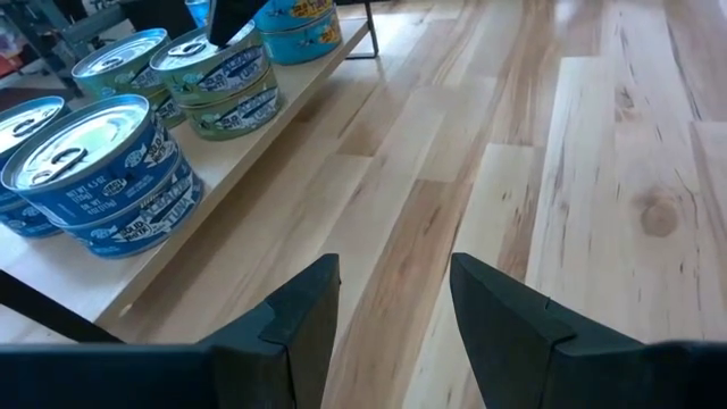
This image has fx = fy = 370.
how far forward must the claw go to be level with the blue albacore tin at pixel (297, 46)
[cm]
That'd be 29.4 cm.
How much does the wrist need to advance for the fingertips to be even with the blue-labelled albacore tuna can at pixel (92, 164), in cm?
Estimated 8.6 cm.
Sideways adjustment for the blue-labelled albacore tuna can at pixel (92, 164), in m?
About 0.150 m to the left, I think.
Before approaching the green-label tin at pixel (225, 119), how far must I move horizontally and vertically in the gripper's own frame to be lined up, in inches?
To line the gripper up with the green-label tin at pixel (225, 119) in its own frame, it should move 4.7 in to the left and 0.9 in up.
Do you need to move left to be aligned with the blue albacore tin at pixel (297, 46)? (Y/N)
Y
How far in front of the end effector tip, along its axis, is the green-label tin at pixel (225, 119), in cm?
I'd say 19.3 cm.
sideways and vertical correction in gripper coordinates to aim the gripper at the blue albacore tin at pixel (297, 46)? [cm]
It's 7.8 cm to the left and 8.2 cm up.
